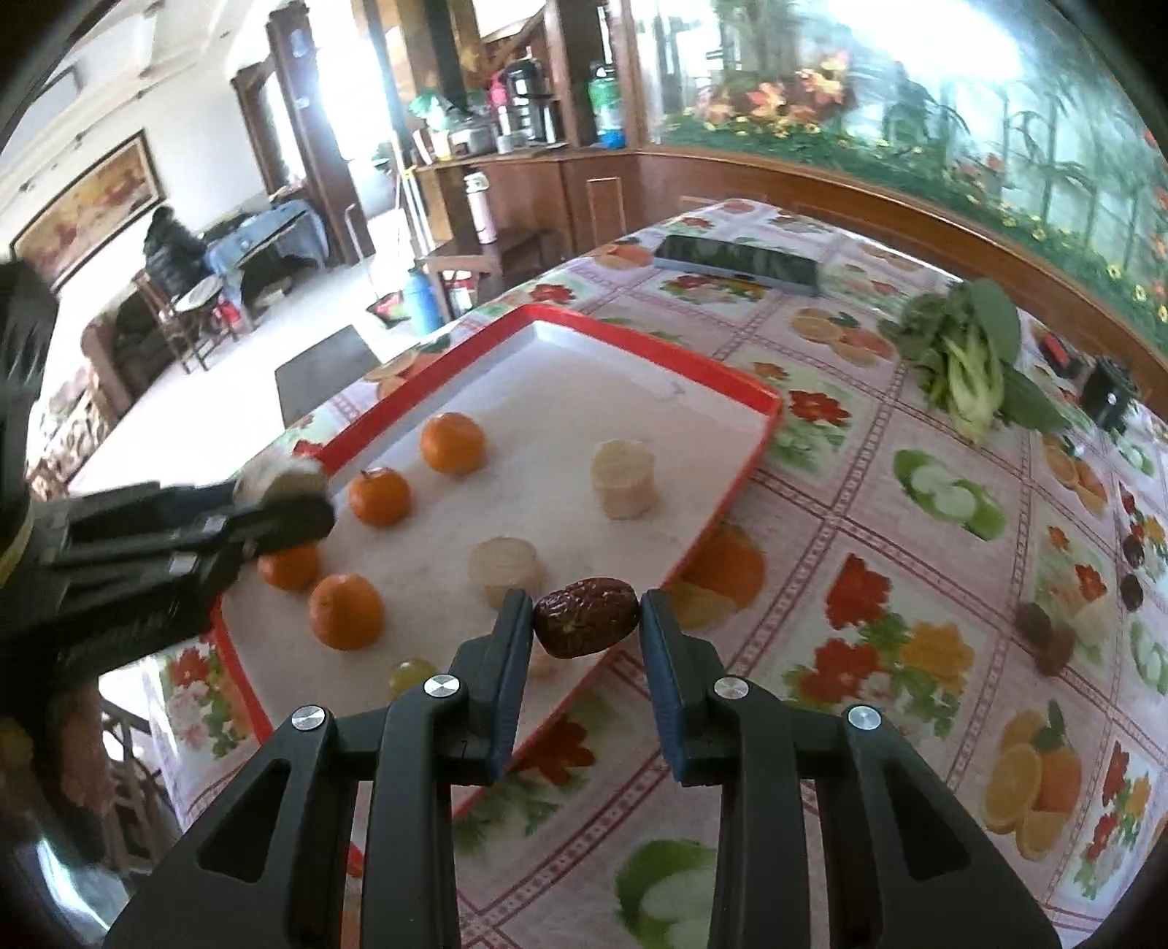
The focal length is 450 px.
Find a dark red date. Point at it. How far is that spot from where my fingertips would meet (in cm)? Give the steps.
Where the fingertips would meet: pixel (584, 610), depth ≈ 12.9 cm
Dark red date: pixel (585, 617), depth ≈ 11.3 cm
Ahead = object depth − fingertip depth = 11.3 − 12.9 = -1.6 cm
Right of the fingertips ≈ 0.0 cm
Down from the fingertips ≈ -0.3 cm
Total distance = √(ahead² + right² + down²) = √((-1.6)² + 0.0² + (-0.3)²) = 1.6 cm
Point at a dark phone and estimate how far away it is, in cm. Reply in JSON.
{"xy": [738, 263], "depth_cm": 37.0}
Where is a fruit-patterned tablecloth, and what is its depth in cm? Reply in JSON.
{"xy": [877, 585], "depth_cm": 17.5}
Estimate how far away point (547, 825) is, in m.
0.13
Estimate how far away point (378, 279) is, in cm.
252.5
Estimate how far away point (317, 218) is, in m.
2.65
